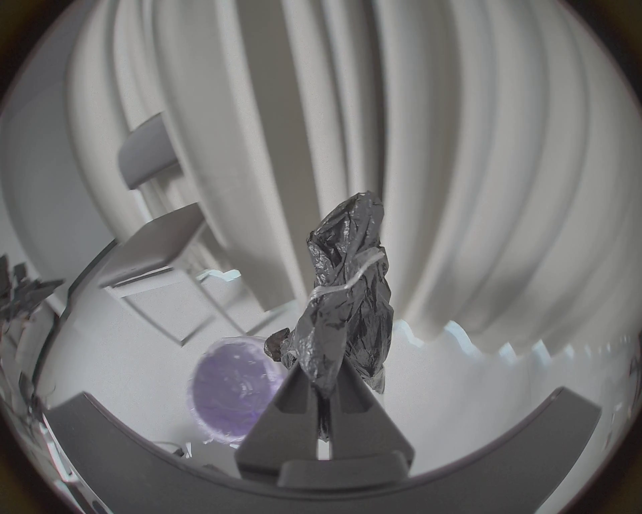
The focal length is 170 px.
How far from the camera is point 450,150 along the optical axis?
200mm

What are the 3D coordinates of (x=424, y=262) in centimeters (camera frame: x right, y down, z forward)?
(24.3, 1.1, 36.9)

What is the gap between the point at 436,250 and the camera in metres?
0.335

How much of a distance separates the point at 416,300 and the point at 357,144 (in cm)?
44.0

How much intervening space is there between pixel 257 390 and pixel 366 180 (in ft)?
1.700

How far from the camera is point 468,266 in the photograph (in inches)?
10.89

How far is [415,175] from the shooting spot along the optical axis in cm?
18.6

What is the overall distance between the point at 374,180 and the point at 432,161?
0.083 m

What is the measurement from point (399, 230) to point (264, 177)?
22.9 centimetres

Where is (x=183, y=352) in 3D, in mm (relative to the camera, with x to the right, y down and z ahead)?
(-595, 407, 567)

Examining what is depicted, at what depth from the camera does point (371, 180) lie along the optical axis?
0.210m

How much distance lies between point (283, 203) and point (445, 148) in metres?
0.281

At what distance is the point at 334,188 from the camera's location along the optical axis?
23.7 cm

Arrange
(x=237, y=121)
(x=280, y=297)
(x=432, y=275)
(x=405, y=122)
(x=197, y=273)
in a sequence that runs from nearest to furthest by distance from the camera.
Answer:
(x=405, y=122) → (x=237, y=121) → (x=432, y=275) → (x=280, y=297) → (x=197, y=273)

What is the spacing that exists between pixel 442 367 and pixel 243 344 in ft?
2.045

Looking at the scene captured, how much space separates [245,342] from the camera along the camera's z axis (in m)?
0.357

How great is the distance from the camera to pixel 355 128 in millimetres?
160

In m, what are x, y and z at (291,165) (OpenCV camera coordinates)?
(-0.052, -0.161, 0.277)

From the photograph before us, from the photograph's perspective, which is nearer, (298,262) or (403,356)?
(298,262)

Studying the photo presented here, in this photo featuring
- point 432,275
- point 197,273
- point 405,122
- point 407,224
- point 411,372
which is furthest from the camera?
point 197,273

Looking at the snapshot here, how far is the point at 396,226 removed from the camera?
0.239 metres

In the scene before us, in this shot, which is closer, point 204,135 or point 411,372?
point 204,135

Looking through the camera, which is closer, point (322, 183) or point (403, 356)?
point (322, 183)
